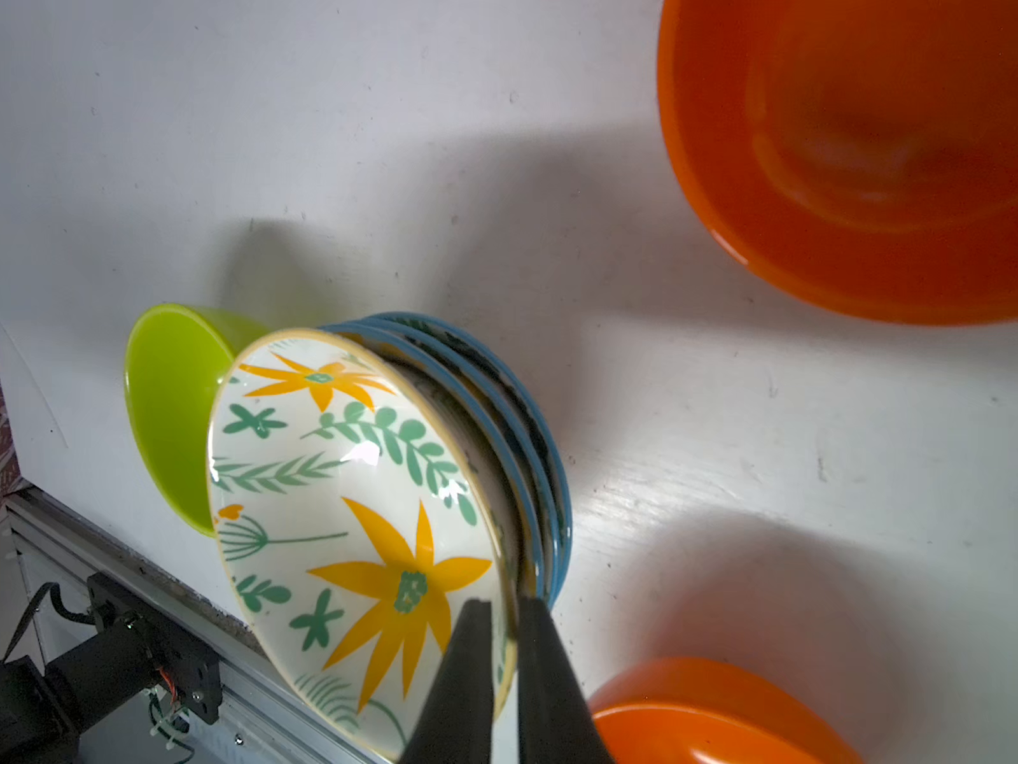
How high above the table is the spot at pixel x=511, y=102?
0.000 m
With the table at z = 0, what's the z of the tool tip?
0.096 m
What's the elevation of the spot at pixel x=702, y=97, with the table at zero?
0.040 m
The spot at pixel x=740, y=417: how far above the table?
0.000 m
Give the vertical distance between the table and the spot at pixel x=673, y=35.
0.052 m
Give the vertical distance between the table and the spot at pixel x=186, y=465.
0.045 m
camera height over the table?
0.169 m
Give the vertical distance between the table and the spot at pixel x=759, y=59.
0.016 m
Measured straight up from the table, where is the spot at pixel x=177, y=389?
0.042 m
